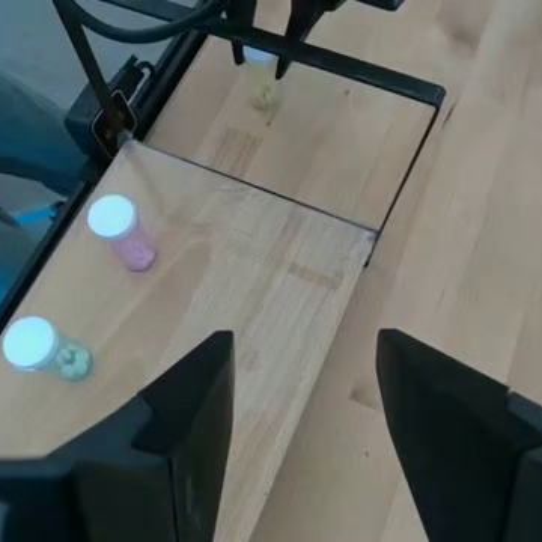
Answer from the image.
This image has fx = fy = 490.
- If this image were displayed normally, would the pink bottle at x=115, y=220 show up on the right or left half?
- left
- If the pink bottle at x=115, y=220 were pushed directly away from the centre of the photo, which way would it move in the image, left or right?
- left
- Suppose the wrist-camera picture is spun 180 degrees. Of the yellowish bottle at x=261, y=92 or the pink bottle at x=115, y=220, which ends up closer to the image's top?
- the pink bottle
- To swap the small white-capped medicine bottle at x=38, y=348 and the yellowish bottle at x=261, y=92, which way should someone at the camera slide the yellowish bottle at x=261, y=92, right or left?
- left
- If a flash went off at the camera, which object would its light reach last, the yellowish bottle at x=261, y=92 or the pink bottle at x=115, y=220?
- the yellowish bottle
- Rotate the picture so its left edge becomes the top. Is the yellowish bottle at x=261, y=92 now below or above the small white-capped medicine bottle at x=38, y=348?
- below
